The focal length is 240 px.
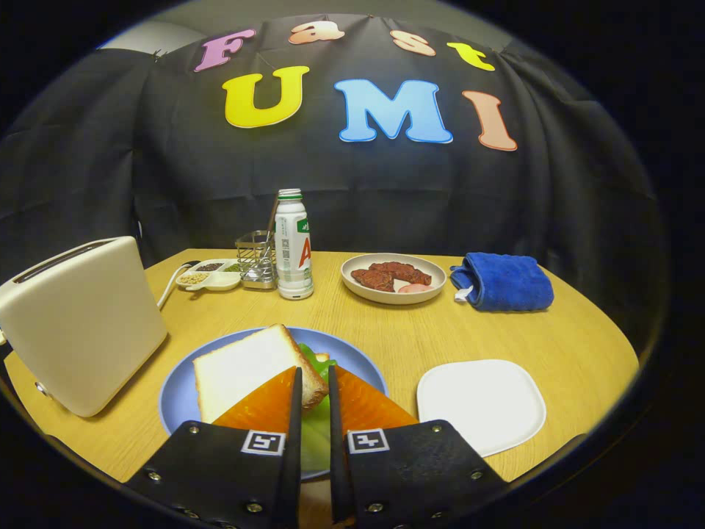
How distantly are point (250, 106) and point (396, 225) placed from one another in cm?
67.5

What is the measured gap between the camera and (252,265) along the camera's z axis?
0.429m

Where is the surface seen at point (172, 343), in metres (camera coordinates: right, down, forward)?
(-0.236, 0.123, 0.230)

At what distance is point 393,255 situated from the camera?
55.0cm

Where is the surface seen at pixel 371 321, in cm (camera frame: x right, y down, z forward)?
(3.1, 9.7, 34.4)

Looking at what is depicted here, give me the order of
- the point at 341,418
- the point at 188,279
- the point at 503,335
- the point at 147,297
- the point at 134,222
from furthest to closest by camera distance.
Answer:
the point at 134,222
the point at 188,279
the point at 503,335
the point at 147,297
the point at 341,418

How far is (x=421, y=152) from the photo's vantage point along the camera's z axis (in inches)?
24.86

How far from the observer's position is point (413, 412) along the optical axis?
175 mm

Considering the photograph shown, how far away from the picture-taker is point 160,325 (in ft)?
0.706

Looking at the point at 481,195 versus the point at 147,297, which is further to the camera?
the point at 481,195

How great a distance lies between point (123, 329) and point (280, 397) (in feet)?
0.680

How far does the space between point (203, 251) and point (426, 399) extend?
0.781 m

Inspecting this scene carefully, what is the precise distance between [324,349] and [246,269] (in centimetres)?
27.1

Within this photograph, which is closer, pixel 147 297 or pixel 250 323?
pixel 147 297

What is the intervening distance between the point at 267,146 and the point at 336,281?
53.6cm

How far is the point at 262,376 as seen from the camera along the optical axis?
0.135 meters

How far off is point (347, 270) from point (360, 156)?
413 mm

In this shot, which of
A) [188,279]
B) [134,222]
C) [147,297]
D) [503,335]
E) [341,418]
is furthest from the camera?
[134,222]

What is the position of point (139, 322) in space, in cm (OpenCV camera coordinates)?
(-23.7, 7.7, 17.7)

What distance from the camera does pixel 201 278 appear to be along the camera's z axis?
0.408 meters

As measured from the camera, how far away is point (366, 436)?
0.200 feet

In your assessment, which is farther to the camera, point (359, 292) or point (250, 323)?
point (359, 292)

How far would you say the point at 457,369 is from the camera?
0.224m
